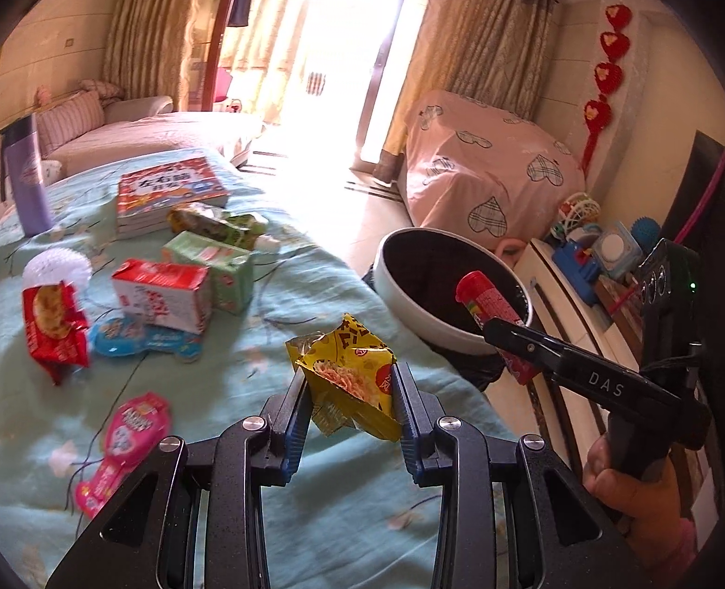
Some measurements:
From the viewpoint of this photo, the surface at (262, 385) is eight inches away.
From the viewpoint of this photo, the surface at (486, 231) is forty-nine inches away.
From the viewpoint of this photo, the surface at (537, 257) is forty-four inches away.
